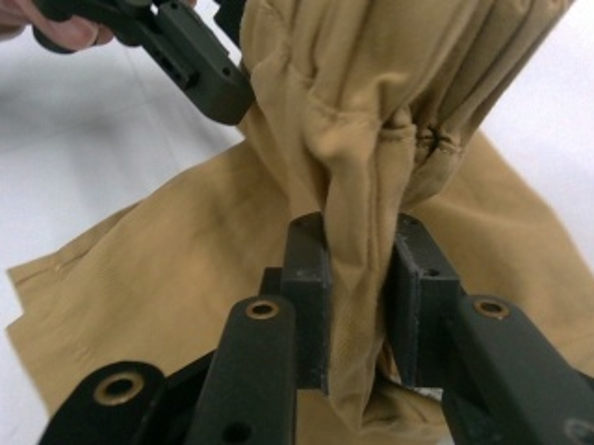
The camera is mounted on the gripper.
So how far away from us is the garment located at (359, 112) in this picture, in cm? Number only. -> 8.0
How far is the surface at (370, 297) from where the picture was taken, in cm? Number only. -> 8.4
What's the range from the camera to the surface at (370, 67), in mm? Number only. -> 78
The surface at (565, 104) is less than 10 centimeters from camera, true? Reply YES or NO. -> NO
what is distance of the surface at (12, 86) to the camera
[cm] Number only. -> 28.9
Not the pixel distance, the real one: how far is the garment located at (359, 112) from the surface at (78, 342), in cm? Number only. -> 15.6
